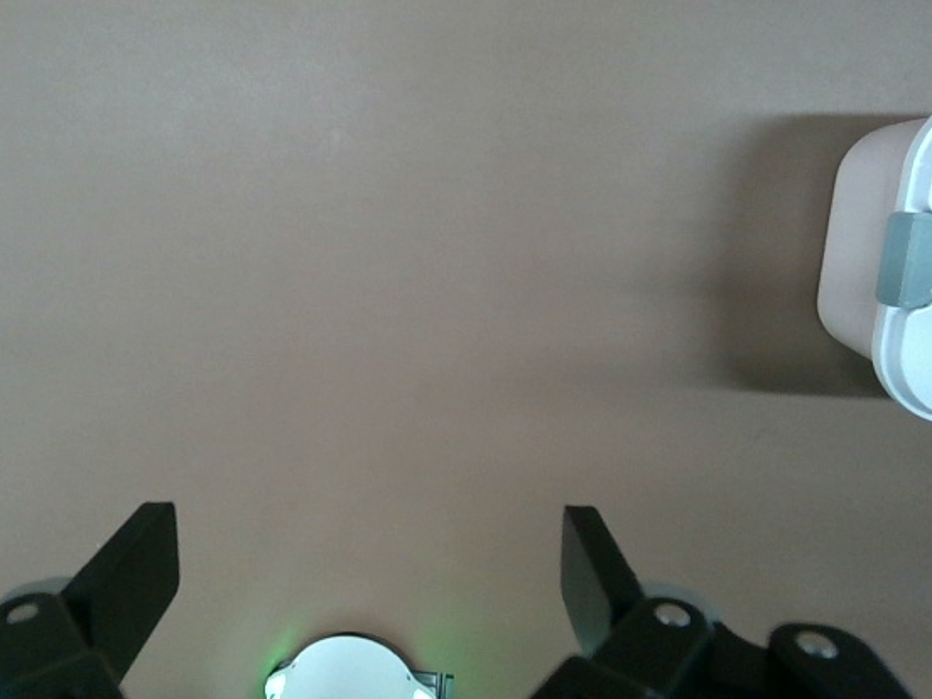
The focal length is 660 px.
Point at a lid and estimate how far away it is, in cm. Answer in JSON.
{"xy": [910, 314], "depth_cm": 44.6}
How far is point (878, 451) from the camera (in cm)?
59.2
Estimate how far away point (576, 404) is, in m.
0.61
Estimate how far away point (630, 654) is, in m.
0.10
